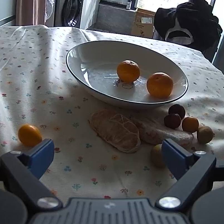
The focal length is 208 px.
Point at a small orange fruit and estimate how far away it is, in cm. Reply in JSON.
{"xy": [190, 123], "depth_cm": 27.5}
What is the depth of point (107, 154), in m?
0.231
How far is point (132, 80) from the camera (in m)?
0.349
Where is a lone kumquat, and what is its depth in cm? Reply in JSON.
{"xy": [29, 135], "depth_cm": 21.2}
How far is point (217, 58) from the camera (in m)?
1.292
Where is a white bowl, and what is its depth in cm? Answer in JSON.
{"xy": [89, 54], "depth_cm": 38.2}
